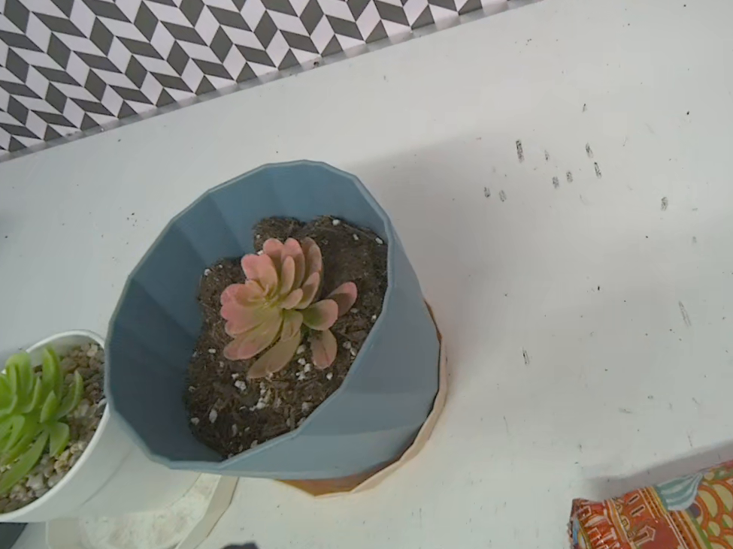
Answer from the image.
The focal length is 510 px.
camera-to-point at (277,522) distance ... 12 in
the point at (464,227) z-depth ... 14 in
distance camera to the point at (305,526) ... 12 in
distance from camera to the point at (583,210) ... 13 in
